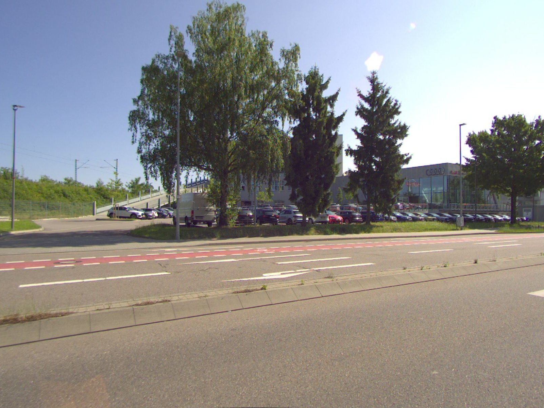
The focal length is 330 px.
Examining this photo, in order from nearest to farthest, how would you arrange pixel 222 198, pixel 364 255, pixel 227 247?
pixel 364 255 → pixel 227 247 → pixel 222 198

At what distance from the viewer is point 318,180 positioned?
26.3 meters

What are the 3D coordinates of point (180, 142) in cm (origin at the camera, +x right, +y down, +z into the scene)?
(-580, -374, 2099)

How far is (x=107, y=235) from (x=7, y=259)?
876 cm

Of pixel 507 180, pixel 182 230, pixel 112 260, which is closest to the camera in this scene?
pixel 112 260

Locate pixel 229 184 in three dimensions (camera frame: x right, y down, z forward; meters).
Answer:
(-3.13, -1.34, 24.33)

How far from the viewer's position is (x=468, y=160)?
4794cm

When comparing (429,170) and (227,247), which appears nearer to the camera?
(227,247)

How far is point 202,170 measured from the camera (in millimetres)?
25116

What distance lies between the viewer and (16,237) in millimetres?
18107

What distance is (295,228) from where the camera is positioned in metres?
24.0

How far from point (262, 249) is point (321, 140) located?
14.0 meters

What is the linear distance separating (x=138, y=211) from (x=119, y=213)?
2544 millimetres

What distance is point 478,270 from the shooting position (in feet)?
26.7

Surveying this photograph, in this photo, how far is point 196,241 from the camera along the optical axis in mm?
16920

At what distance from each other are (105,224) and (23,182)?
31.6 m

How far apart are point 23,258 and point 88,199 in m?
57.8

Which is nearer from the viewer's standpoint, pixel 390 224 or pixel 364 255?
pixel 364 255

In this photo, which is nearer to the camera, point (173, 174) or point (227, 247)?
point (227, 247)

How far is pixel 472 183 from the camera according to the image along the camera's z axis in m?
45.3

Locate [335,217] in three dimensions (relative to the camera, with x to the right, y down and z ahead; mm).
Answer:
(6124, 1295, 32918)

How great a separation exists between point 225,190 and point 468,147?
133 ft

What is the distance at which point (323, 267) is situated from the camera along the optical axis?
8429 mm
